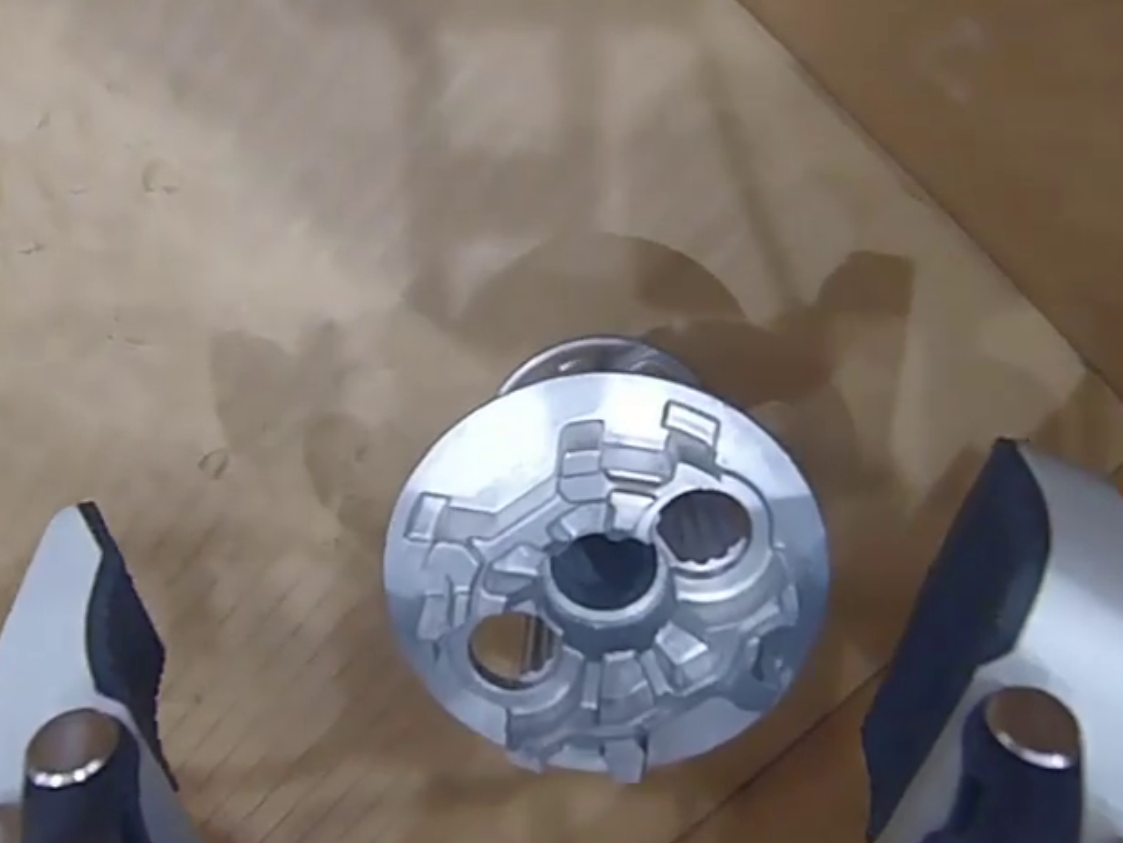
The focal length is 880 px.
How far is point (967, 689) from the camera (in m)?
0.08
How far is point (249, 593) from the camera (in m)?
0.18
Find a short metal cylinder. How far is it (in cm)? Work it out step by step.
Location: (609, 562)
Endpoints: (457, 421), (754, 718)
Size in the image = √((754 - 457)² + (718 - 421)²) = 420 px
Actual size ≈ 5.5 cm
Distance from the camera = focal length × actual size / size in the image = 880 × 5.5 / 420 = 11.5 cm
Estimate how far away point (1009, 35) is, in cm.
7.8
